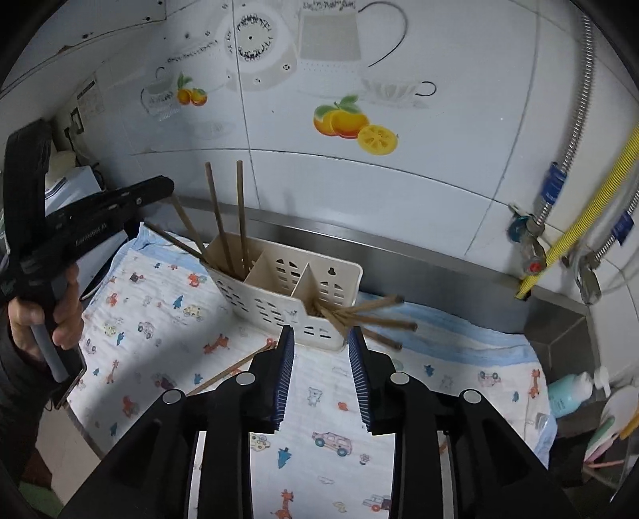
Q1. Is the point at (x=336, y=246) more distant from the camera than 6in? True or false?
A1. true

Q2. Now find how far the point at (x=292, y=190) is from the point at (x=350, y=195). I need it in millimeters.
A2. Roughly 86mm in a straight line.

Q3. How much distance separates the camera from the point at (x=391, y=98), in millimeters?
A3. About 202mm from the camera.

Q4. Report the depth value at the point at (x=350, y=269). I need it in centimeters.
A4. 28.0cm.

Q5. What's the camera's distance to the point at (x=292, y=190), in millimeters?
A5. I'd estimate 345mm.

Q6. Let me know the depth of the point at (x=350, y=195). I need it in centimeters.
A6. About 31.7cm.

